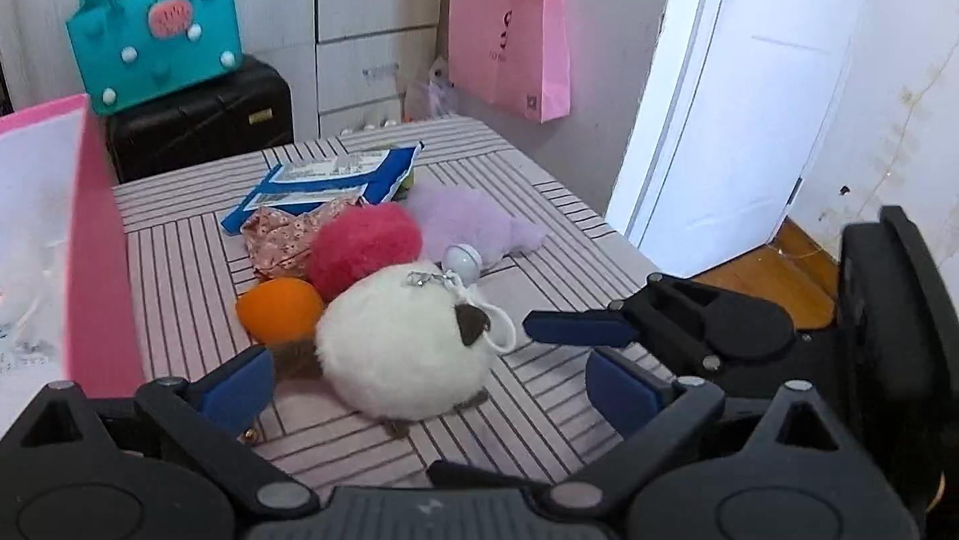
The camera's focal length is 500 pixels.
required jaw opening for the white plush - 64 millimeters
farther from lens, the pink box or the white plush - The pink box
